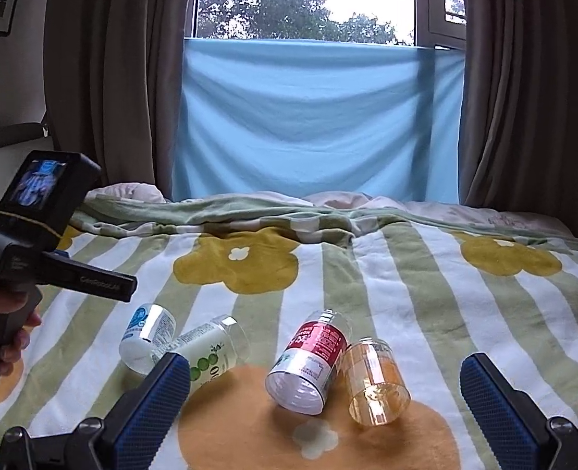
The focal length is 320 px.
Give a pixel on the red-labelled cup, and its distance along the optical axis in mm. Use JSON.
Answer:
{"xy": [310, 360], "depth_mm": 304}

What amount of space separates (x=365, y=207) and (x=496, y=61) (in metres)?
0.726

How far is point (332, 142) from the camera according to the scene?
1.135 meters

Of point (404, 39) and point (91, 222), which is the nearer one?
point (91, 222)

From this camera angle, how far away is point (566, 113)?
2.635 feet

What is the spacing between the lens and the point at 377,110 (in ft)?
3.563

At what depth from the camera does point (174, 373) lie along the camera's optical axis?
0.334 feet

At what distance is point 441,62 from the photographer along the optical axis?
3.259ft

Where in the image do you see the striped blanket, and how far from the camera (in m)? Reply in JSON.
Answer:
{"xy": [427, 274], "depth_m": 0.518}

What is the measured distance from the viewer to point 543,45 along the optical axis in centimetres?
73.3

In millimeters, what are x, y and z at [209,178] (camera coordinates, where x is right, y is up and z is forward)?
(-309, 219, 1202)

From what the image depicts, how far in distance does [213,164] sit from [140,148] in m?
0.304

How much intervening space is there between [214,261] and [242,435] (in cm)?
38.1

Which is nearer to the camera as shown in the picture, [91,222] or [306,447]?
[306,447]

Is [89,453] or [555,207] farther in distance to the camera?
[555,207]

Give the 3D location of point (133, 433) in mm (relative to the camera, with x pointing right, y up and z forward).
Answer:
(-46, -53, 70)

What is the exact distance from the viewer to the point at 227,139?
3.777 feet

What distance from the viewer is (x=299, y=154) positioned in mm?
1154

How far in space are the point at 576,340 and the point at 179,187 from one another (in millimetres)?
1277
